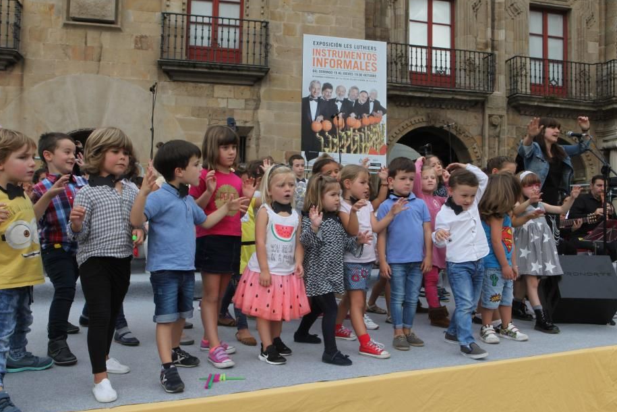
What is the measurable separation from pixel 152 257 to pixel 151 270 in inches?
3.9

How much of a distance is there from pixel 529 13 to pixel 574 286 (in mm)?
12018

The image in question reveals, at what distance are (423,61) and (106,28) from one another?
774 centimetres

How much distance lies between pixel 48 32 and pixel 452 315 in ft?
30.2

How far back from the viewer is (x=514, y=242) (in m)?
4.76

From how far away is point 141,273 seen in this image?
20.8 feet

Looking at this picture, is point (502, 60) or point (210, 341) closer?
point (210, 341)

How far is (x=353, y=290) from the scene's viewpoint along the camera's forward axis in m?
3.76

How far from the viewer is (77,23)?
32.4 feet

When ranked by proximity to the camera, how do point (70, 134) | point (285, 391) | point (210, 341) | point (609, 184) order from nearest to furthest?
point (285, 391) < point (210, 341) < point (609, 184) < point (70, 134)

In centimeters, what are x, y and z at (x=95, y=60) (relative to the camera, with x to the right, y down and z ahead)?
(-416, -284, 1000)

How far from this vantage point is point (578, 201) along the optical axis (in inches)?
267

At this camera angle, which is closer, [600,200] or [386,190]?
[386,190]

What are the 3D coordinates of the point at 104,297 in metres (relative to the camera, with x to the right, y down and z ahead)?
(-1.11, 0.50, 2.78)

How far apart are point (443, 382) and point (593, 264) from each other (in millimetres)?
2551

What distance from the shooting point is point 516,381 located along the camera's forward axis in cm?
305

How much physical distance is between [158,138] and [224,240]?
741 centimetres

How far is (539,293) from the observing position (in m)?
4.90

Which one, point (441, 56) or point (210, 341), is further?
point (441, 56)

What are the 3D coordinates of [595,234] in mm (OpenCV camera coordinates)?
(3302, 323, 5912)

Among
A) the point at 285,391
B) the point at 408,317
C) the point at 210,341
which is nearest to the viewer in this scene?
the point at 285,391

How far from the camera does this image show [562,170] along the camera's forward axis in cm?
545

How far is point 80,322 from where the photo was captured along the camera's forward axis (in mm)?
4230
